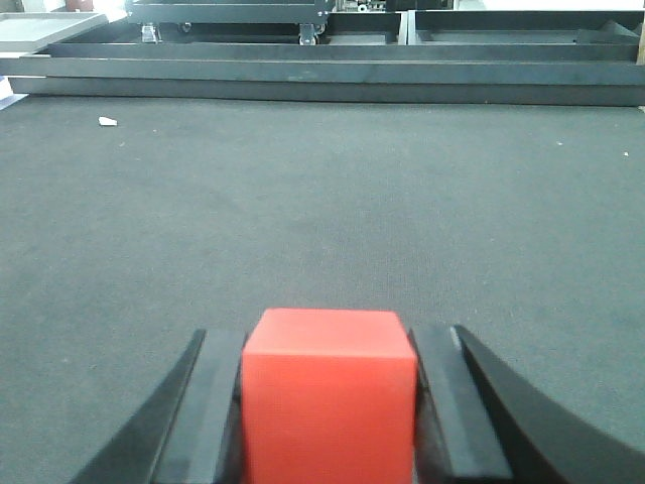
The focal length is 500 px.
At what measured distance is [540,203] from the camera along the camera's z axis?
2.190 ft

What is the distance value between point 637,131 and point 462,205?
416 millimetres

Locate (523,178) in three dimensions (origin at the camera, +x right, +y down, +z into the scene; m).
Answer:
(0.293, -0.065, 0.726)

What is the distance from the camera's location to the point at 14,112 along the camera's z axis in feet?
3.29

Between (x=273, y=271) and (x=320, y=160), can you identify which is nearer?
(x=273, y=271)

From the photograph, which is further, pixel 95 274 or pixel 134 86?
pixel 134 86

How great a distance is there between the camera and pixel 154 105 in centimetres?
101.0

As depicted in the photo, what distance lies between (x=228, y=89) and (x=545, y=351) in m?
0.79

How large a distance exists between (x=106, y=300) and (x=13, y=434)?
6.21 inches

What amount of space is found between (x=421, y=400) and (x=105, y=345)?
44.1 cm

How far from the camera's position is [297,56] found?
3.720 ft

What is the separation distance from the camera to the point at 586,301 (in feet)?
1.67

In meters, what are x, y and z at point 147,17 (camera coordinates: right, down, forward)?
(-0.570, -0.674, 1.635)

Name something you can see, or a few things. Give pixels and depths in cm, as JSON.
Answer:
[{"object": "magnetic block", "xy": [329, 403], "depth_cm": 9.5}]

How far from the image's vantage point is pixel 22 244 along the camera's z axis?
0.61m

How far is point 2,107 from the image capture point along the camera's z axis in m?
1.03

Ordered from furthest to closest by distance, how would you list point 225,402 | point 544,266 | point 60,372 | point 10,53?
point 10,53 → point 544,266 → point 60,372 → point 225,402

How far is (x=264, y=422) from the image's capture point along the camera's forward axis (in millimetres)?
96
